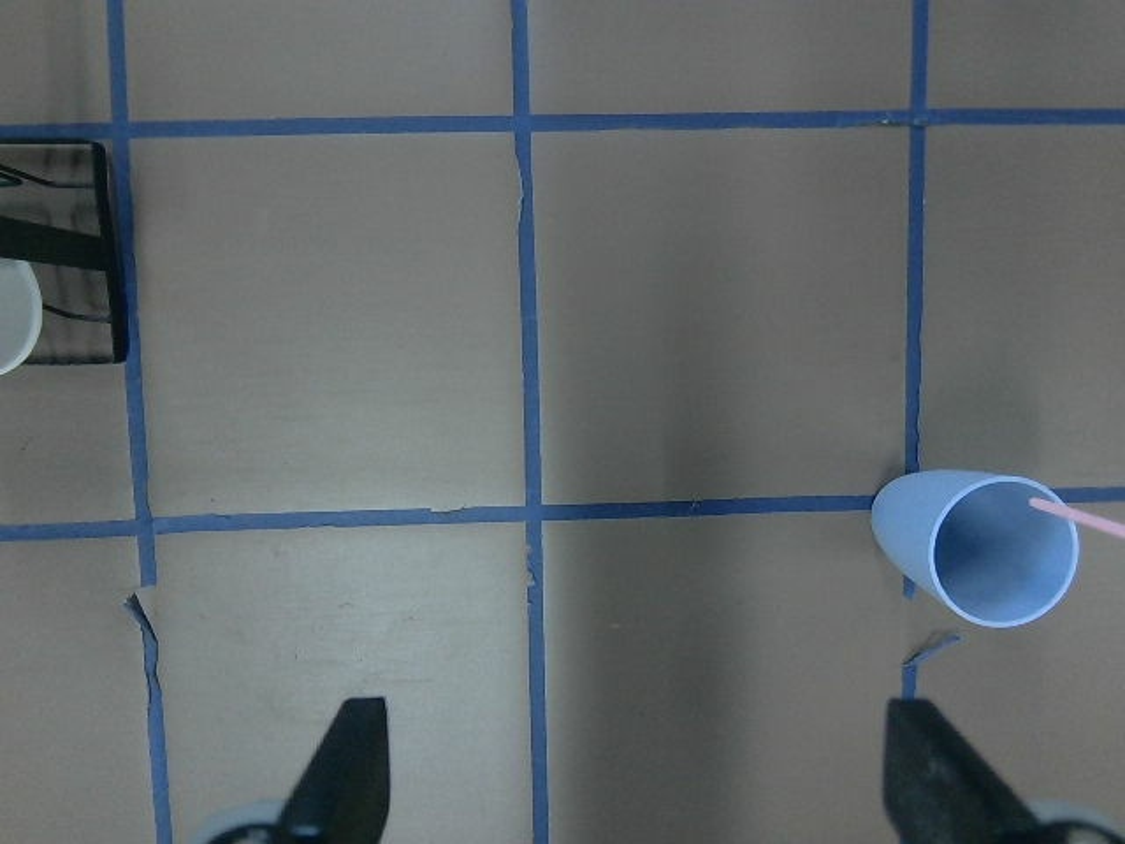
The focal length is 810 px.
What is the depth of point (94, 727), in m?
0.515
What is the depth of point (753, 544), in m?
0.521
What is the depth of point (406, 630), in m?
0.517
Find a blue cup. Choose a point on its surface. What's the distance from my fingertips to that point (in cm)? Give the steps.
Where the fingertips would meet: at (630, 717), depth: about 16.0 cm
Blue cup: at (962, 535), depth: about 51.0 cm
Ahead = object depth - fingertip depth = 51.0 - 16.0 = 35.0 cm
Right of the fingertips: about 23.4 cm
Down from the fingertips: about 1.3 cm
Total distance = sqrt(ahead^2 + right^2 + down^2) = sqrt(35.0^2 + 23.4^2 + 1.3^2) = 42.1 cm
